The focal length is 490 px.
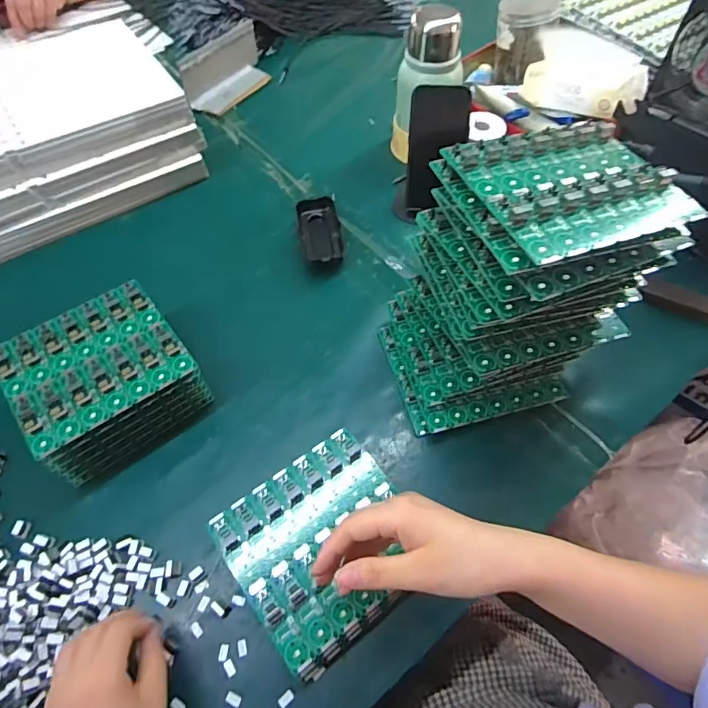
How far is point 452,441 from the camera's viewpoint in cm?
49.4

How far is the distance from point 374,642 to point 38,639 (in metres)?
0.26

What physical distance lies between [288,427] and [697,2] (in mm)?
571

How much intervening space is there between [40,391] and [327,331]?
0.28 meters

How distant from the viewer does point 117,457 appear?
0.47 meters

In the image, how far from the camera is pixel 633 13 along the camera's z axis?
712 millimetres

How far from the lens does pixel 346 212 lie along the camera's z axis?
669mm

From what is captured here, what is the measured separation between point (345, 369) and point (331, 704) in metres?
0.30

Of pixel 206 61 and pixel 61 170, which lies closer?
pixel 61 170

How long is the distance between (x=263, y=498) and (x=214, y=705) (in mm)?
152

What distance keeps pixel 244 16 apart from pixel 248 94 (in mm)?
135

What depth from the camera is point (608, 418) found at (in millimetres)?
493

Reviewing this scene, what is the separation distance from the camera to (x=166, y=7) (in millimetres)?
914

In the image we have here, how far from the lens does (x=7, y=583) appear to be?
0.41 meters

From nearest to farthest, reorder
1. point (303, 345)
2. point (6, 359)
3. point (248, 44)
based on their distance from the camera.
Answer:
1. point (6, 359)
2. point (303, 345)
3. point (248, 44)

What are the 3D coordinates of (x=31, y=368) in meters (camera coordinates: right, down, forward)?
(-0.294, 0.013, 0.448)

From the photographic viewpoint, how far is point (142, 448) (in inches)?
19.04

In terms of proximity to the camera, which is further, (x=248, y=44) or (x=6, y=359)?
(x=248, y=44)

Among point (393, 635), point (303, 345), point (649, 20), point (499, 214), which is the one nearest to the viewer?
point (499, 214)

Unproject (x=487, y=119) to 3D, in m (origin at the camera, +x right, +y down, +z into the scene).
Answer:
(0.183, -0.322, 0.671)

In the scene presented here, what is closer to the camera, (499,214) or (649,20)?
(499,214)

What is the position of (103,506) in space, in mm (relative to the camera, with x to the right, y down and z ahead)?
(-230, 140, 450)

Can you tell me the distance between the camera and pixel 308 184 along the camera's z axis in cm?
69.8
